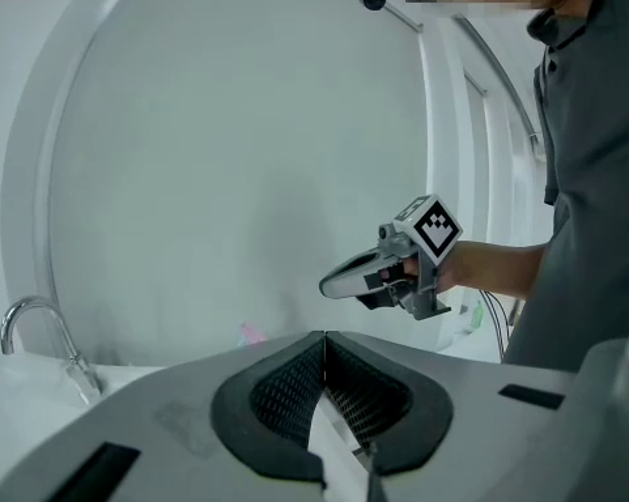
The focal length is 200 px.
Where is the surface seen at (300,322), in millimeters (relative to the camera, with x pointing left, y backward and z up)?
(54, -714, -265)

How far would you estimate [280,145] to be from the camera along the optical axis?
1.927 ft

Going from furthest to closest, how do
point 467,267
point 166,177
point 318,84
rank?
point 318,84 → point 166,177 → point 467,267

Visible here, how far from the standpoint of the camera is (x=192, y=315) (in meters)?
0.543

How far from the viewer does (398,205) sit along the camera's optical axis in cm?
86.2

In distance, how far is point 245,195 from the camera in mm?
566

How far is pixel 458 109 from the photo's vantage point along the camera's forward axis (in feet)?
2.491

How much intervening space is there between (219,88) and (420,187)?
982 millimetres

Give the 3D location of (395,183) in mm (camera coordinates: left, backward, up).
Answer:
(-373, -835, 308)

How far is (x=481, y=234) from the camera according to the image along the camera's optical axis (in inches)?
52.39

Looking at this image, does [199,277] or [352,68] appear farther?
[352,68]

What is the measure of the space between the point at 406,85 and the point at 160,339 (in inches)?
60.48

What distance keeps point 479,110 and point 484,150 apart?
1.245ft

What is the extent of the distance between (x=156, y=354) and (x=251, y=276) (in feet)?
1.361

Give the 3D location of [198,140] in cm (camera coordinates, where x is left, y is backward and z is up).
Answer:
(33.9, -47.4, 31.5)

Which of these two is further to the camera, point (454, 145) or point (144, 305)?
point (454, 145)

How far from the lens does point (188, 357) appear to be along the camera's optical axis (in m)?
0.549

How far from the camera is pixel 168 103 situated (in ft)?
1.341

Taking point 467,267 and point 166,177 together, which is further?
point 166,177

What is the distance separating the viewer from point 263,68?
1.658 feet

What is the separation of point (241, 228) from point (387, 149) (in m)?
0.706

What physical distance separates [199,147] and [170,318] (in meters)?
0.517

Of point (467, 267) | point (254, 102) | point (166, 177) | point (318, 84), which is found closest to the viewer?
point (467, 267)
